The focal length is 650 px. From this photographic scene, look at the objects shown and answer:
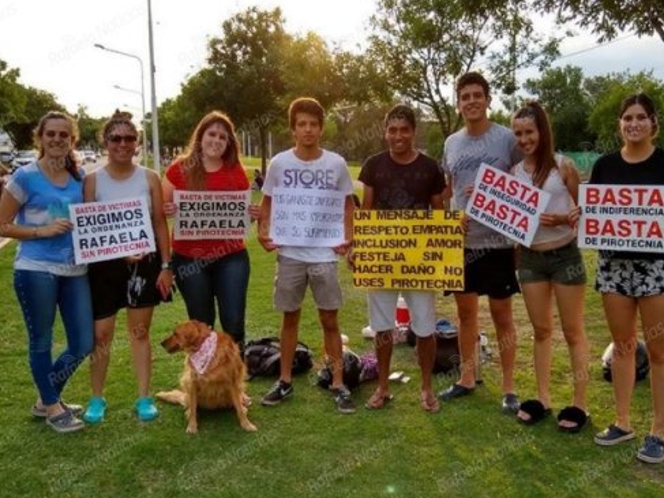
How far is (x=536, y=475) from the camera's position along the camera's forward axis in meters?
4.07

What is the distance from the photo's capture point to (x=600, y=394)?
17.8 ft

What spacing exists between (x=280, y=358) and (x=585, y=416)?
2643 mm

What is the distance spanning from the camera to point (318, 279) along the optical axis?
5106 millimetres

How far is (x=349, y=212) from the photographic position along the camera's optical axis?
5.18 metres

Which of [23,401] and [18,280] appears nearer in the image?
[18,280]

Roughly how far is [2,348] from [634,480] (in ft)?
20.3

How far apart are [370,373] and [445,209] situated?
1802mm

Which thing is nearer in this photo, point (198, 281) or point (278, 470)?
point (278, 470)

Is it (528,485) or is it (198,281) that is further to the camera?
(198,281)

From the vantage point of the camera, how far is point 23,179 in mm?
4512

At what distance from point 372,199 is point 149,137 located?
70.2 m

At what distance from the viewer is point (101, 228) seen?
4.54 metres

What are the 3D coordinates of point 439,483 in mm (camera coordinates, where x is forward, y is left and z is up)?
(4003, -664, -1445)

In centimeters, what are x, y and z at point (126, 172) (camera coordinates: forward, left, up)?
(480, 150, 56)

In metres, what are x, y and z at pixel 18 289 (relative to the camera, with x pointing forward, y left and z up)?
(4.54, 2.16, -0.28)

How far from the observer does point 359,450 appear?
14.7 ft

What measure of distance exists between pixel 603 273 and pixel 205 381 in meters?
2.90

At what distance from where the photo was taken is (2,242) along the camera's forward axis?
15.1 metres

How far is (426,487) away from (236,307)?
1982 millimetres

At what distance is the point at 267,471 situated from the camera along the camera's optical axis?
4.21 meters
